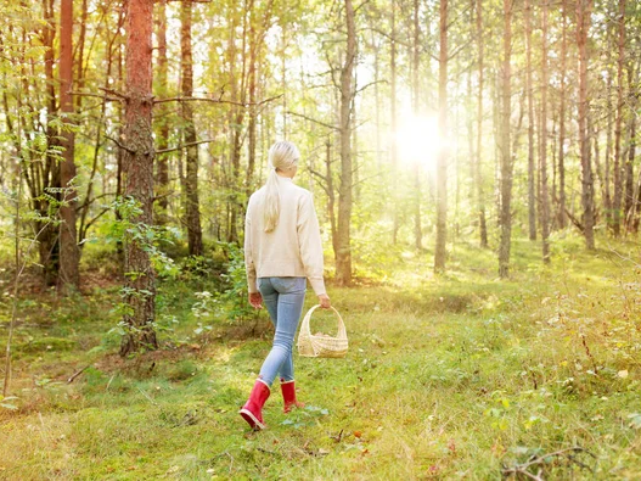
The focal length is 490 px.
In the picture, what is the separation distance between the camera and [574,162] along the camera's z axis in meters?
33.2

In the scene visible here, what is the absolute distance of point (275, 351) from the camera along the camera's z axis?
13.1 feet

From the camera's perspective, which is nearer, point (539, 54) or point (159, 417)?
point (159, 417)

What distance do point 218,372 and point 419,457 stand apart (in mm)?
3254

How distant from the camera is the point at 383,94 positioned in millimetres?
32953

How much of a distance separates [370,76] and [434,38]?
855cm

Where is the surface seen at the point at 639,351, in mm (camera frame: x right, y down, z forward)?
(2570, 893, 4035)

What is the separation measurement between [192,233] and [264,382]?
938cm

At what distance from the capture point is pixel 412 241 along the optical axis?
24710 millimetres

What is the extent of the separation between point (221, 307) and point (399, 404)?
12.1ft

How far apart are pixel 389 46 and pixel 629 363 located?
875 inches

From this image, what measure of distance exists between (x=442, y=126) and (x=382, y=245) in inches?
150

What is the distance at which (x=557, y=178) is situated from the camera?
1440 inches

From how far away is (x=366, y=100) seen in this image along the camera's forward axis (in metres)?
38.3

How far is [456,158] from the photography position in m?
29.1

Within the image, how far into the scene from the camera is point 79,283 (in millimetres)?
10728

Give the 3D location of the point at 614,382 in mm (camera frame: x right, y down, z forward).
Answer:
(2156, 1043, 3660)

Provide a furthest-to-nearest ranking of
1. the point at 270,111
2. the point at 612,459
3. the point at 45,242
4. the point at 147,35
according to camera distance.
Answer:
1. the point at 270,111
2. the point at 45,242
3. the point at 147,35
4. the point at 612,459

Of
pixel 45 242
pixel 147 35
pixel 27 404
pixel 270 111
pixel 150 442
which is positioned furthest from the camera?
pixel 270 111

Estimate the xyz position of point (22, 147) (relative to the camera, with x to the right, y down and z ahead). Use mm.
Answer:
(-2817, -874, 4587)

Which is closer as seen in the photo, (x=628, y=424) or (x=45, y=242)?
(x=628, y=424)

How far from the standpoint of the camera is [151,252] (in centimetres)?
536
